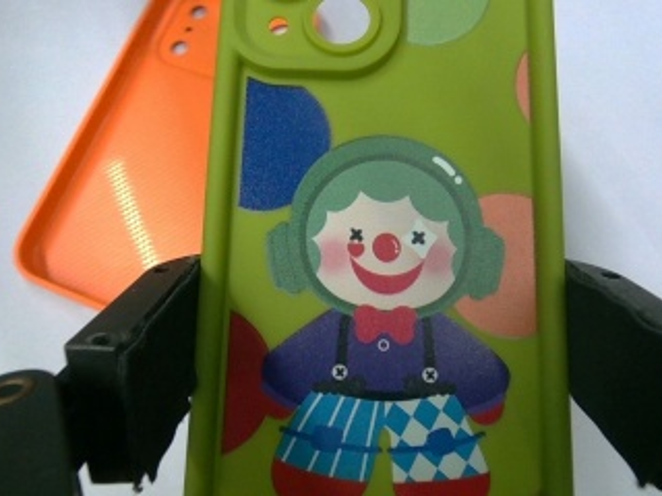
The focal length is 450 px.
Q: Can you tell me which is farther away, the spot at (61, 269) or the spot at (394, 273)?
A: spot at (61, 269)
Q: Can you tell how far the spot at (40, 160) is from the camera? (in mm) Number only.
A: 192
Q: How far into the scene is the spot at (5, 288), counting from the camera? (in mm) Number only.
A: 178
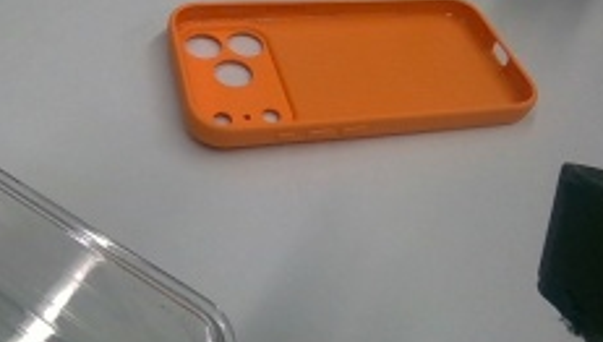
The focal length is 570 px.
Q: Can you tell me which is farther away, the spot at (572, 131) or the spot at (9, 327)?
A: spot at (572, 131)
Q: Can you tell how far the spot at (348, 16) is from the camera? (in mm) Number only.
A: 276
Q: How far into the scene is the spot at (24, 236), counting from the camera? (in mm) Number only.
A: 179
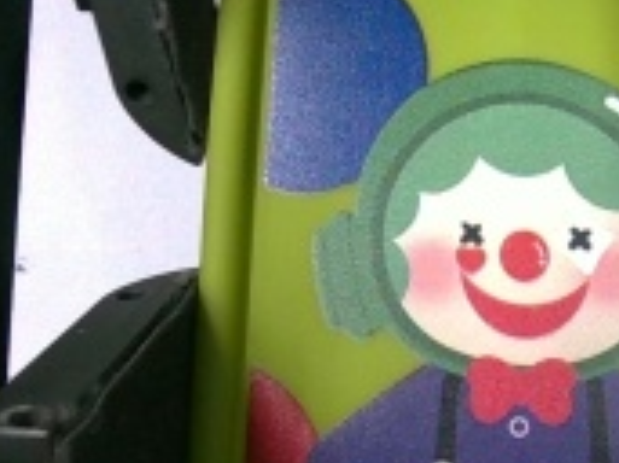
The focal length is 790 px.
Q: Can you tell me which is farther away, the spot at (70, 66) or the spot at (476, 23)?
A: spot at (70, 66)
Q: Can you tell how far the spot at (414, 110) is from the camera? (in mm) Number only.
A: 83
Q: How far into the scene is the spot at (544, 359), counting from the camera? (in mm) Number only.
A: 75
